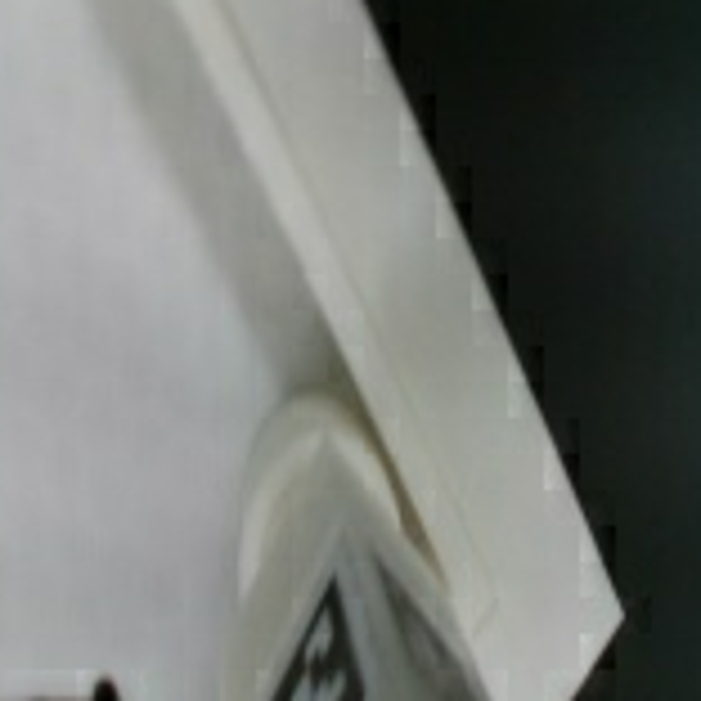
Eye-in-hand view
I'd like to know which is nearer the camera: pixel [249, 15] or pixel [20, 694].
Pixel [249, 15] is nearer the lens.
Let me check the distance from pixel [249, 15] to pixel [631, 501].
About 11.6 cm.
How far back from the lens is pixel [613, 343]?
It's roughly 17.5 cm from the lens.
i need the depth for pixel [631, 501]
Roughly 17.9 cm.
